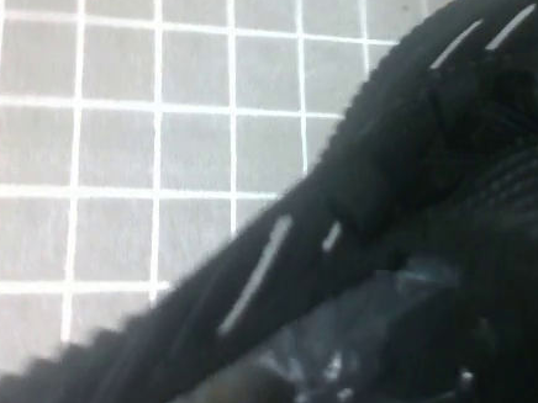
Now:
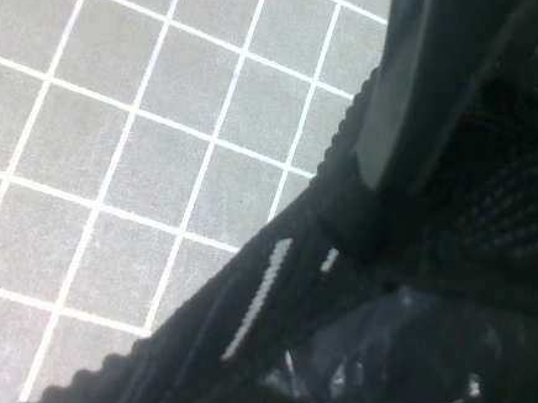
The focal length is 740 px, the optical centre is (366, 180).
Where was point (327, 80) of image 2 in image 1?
[245, 105]
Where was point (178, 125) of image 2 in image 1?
[119, 192]
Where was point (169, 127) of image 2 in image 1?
[112, 197]
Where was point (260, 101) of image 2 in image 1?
[189, 145]
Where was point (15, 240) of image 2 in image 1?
[4, 345]
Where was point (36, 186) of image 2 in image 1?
[7, 290]
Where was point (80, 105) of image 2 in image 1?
[23, 204]
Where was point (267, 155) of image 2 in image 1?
[211, 192]
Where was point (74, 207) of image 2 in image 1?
[48, 297]
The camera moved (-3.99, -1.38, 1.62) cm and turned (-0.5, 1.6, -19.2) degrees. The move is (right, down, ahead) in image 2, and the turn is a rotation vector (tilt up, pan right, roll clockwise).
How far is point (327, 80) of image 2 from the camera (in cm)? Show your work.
Same point in image 1: (245, 105)
Lens distortion: small
Without the rotation = (245, 105) rotated by (0.5, -1.6, 19.2) degrees = (257, 59)
Disparity in x = 257 - 327 = -70 px
Pixels from centre = 257 - 366 = -109 px
Depth = (focal length * move right - pixels from centre * move ahead) / disparity = (740 * (-3.99) - (-109) * 1.62) / (-70) = (-2952.6 - (-176.58)) / (-70) = -2776.02 / (-70) = 39.7 cm
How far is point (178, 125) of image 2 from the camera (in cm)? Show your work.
Same point in image 1: (119, 192)
Lens distortion: small
Without the rotation = (119, 192) rotated by (0.5, -1.6, 19.2) degrees = (107, 100)
Disparity in x = 107 - 178 = -71 px
Pixels from centre = 107 - 366 = -259 px
Depth = (focal length * move right - pixels from centre * move ahead) / disparity = (740 * (-3.99) - (-259) * 1.62) / (-71) = (-2952.6 - (-419.58)) / (-71) = -2533.02 / (-71) = 35.7 cm
